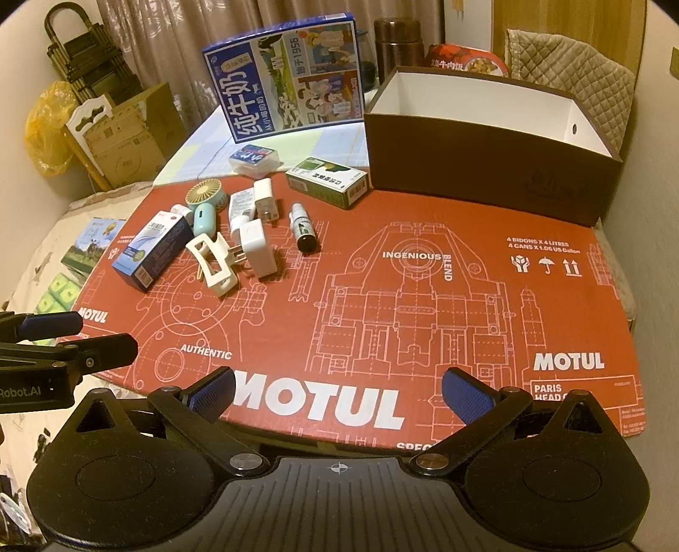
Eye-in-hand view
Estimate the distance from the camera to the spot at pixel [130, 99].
around 1.062 meters

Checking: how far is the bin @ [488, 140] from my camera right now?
around 0.311 meters

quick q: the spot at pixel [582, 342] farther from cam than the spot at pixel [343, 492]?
yep

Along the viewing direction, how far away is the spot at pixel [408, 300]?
around 0.323 meters

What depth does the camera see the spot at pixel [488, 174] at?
around 0.351 meters

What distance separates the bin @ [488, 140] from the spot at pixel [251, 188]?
around 0.361 meters

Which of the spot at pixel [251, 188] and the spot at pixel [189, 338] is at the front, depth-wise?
the spot at pixel [189, 338]

